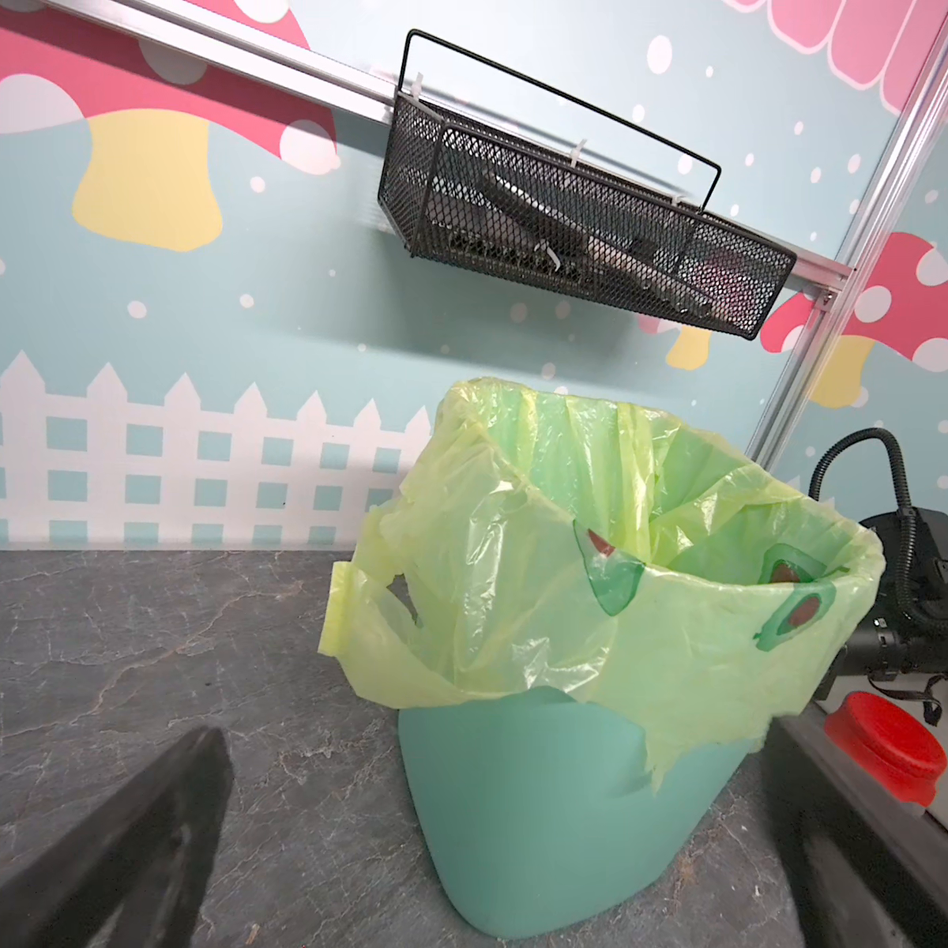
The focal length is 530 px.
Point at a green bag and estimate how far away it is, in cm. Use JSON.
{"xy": [611, 564], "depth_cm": 19.4}
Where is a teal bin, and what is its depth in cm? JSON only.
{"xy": [548, 827], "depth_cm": 26.0}
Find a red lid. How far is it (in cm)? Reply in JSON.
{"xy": [870, 725], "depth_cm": 37.6}
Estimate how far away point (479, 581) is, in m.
0.226
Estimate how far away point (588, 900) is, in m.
0.307
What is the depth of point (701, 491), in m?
0.388
